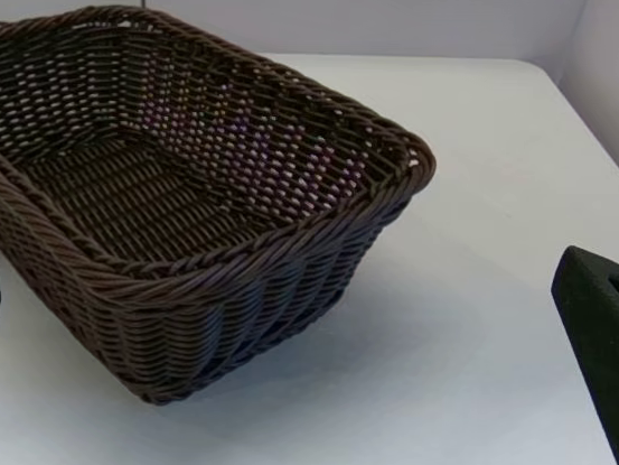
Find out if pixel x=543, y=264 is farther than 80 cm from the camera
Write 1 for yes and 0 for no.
0
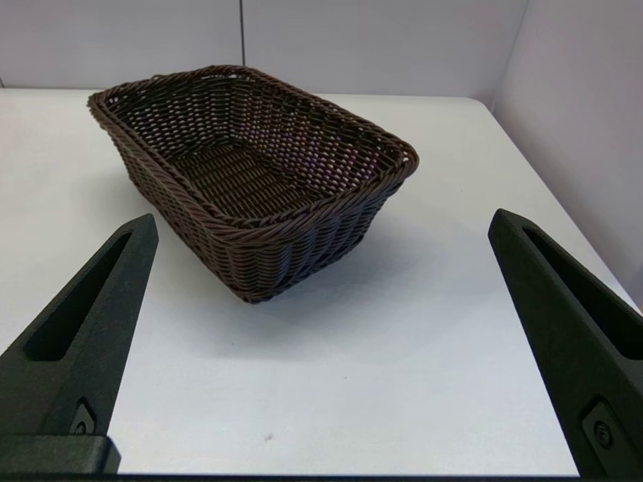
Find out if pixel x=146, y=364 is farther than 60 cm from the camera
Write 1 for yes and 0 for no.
0
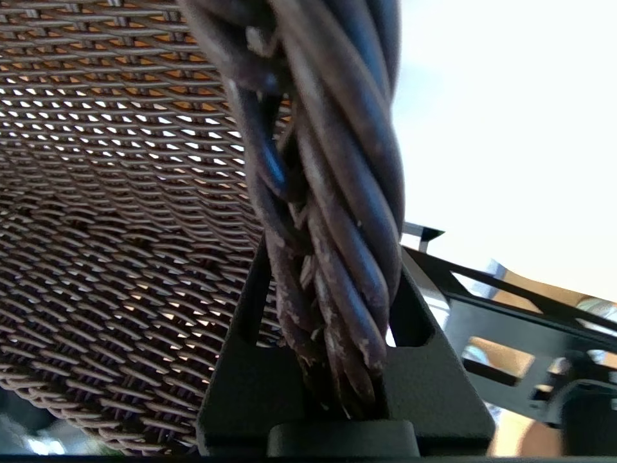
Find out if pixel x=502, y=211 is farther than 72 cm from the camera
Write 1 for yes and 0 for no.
0
